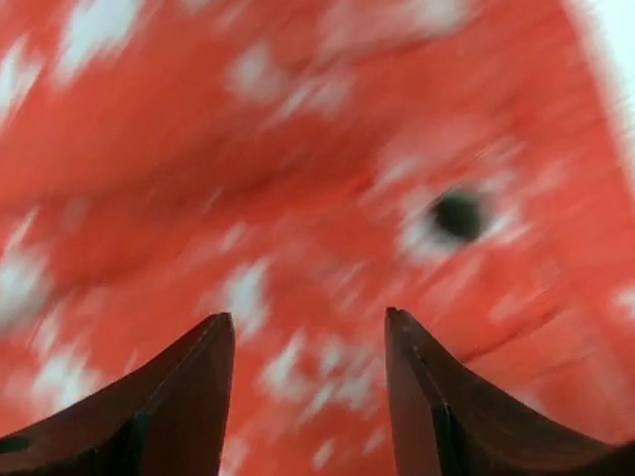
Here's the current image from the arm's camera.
further back: the spot at pixel (x=629, y=406) or the trousers at (x=216, y=99): trousers at (x=216, y=99)
straight-line distance the spot at pixel (x=472, y=61) to the trousers at (x=216, y=99) (cm): 8.9
straight-line distance the small dark button at (x=459, y=211) to the spot at pixel (x=302, y=202) (cm): 5.3
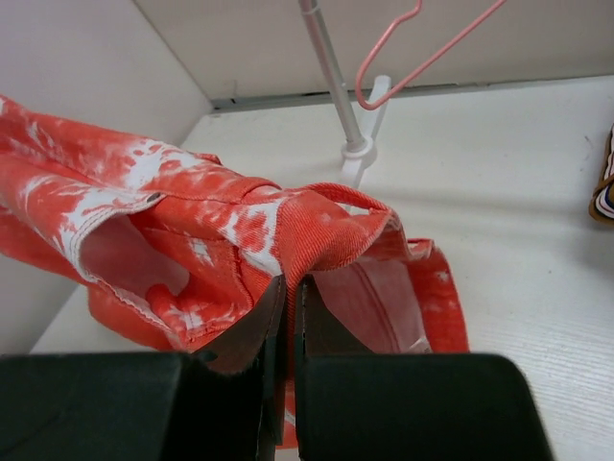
further back: the spot at pixel (x=559, y=340) or the small dark button at (x=154, y=198): spot at pixel (x=559, y=340)
straight-line distance the spot at pixel (x=347, y=72) to the small dark button at (x=154, y=198) (cm): 67.3
straight-line distance the spot at pixel (x=105, y=53) to the spot at pixel (x=28, y=95) (cm): 18.3
